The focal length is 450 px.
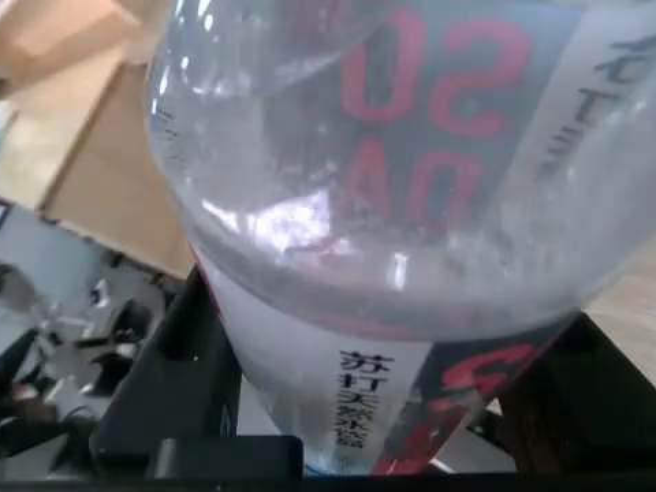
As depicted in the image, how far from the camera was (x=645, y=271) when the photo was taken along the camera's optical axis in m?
0.419

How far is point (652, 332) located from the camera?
398 mm

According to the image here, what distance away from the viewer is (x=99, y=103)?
0.803m

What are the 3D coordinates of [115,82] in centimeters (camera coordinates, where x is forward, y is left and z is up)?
(81.6, 39.4, 30.4)

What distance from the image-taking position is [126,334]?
5.950 feet

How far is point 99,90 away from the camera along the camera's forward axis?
80.3 centimetres

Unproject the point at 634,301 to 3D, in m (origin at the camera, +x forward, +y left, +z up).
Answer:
(0.416, -0.284, -0.051)

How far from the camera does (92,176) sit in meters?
0.824

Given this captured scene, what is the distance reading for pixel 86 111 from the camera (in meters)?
0.798

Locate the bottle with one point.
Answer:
(428,204)

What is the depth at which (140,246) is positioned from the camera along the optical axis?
91.3 centimetres
